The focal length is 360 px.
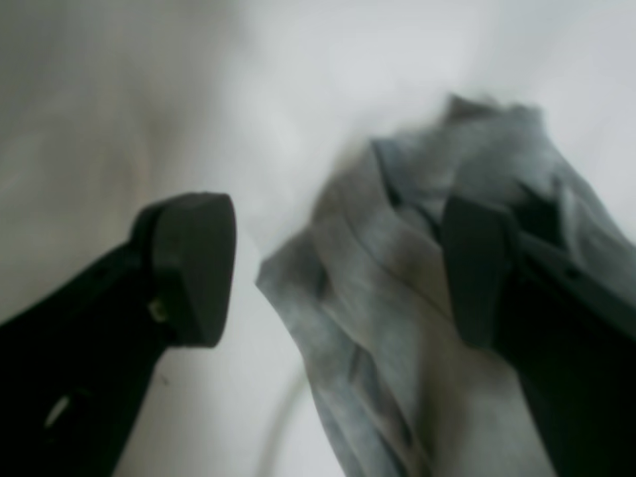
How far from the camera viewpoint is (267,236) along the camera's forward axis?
23.7 cm

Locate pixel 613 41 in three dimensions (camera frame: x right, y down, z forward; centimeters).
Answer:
(17.7, -11.9, 20.7)

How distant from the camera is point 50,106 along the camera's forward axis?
27.2cm

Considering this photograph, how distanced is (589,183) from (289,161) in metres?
0.177

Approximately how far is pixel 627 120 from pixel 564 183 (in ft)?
0.177

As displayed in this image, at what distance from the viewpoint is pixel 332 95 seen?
23.7 cm

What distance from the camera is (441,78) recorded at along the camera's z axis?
0.738 ft

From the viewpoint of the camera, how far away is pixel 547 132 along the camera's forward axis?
206mm

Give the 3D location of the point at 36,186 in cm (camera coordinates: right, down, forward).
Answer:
(-20.3, -3.8, 27.1)

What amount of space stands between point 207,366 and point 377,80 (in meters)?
0.209

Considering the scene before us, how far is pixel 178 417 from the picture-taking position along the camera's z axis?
8.86 inches

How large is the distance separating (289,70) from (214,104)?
2.20 inches

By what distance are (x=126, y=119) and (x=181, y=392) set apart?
18.9 cm

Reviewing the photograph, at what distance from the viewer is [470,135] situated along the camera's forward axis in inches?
8.02

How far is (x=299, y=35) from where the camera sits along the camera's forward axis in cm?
24.3

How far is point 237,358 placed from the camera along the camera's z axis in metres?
0.223

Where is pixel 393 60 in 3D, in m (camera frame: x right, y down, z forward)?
(0.049, -0.115, 0.233)

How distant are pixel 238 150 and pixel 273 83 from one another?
0.166 feet
